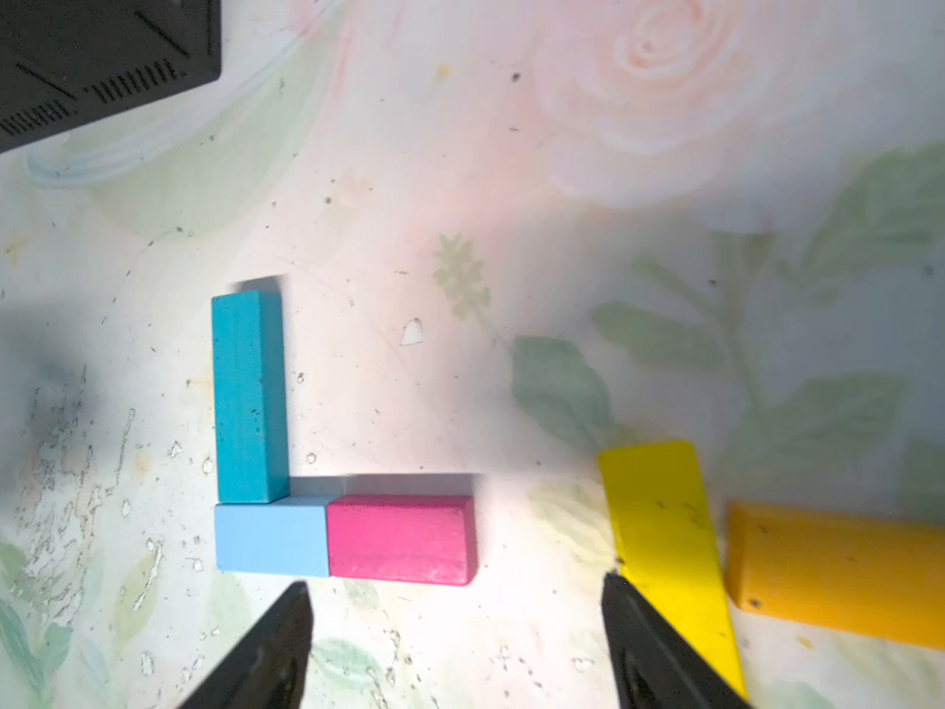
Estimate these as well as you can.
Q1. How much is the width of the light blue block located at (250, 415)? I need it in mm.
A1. For the light blue block located at (250, 415), the width is 32 mm.

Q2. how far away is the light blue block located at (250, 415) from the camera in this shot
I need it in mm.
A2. The z-distance from the camera to the light blue block located at (250, 415) is 179 mm.

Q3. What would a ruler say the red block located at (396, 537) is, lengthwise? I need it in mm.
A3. The longest side of the red block located at (396, 537) is approximately 61 mm.

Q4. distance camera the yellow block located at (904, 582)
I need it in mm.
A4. The yellow block located at (904, 582) appears at a camera distance of 111 mm.

